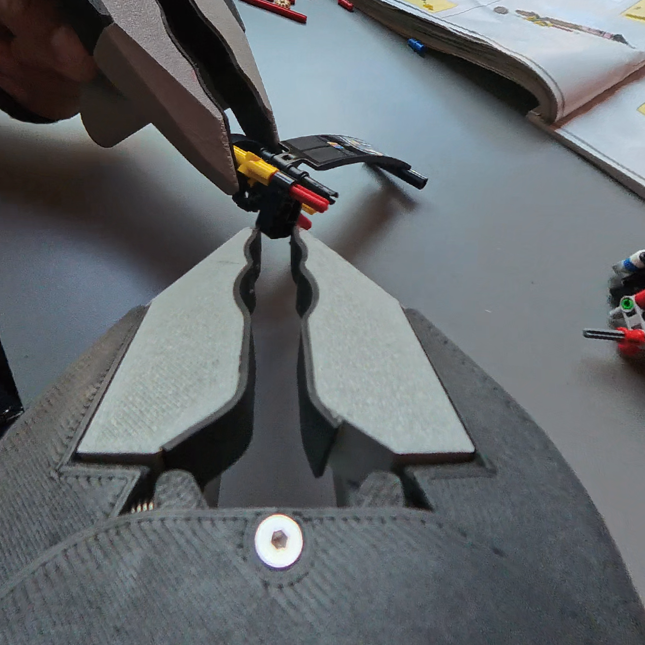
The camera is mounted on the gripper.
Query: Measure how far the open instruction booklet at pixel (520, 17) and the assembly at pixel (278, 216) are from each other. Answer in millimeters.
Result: 298 mm
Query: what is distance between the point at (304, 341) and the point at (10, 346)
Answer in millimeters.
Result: 151 mm
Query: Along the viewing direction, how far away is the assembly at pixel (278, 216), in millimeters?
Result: 139 mm
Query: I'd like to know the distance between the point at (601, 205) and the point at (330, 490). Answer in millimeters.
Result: 221 mm
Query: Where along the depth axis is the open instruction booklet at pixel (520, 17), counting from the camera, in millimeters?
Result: 291 mm
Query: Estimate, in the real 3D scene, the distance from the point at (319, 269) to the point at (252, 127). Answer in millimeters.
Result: 86 mm
